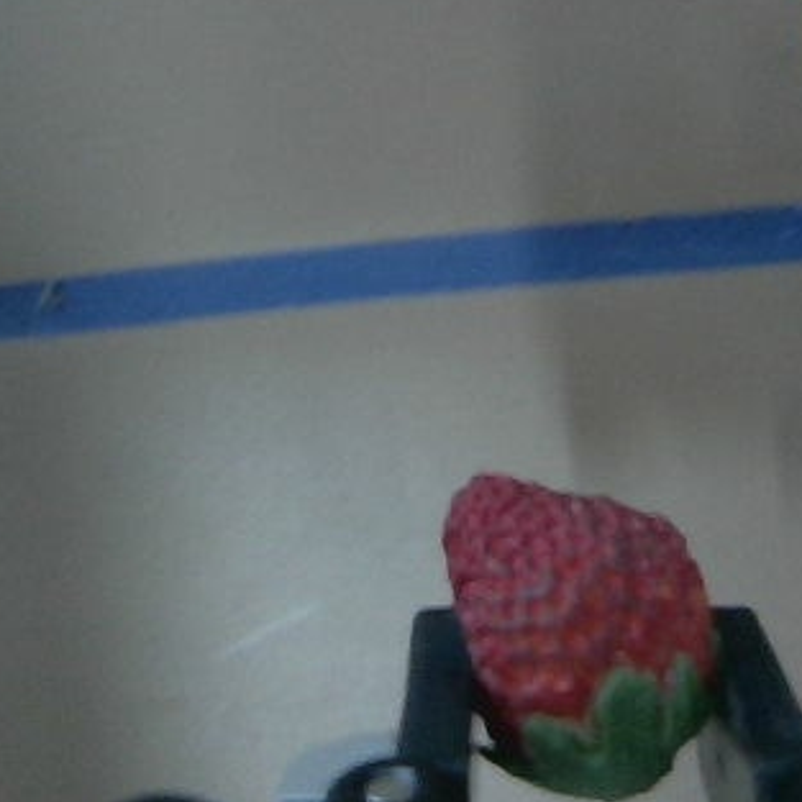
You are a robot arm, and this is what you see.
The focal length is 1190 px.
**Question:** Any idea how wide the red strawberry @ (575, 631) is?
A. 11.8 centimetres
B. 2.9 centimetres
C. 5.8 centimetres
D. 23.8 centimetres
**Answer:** B

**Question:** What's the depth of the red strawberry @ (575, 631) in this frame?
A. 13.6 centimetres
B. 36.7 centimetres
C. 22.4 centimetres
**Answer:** A

